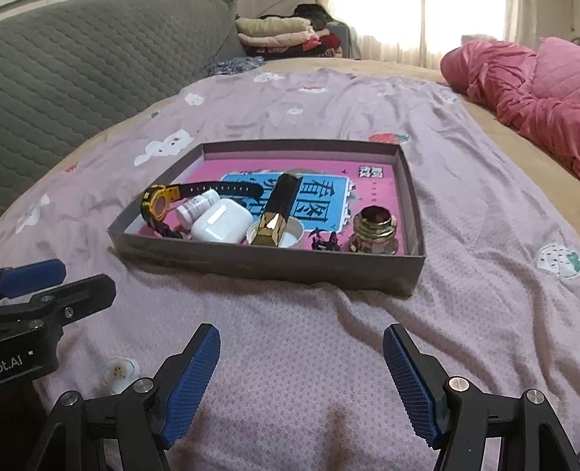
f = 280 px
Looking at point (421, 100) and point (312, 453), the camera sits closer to point (312, 453).
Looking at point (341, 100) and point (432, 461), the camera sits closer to point (432, 461).
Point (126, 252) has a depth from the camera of 26.4 cm.
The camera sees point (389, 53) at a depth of 224.3 cm.
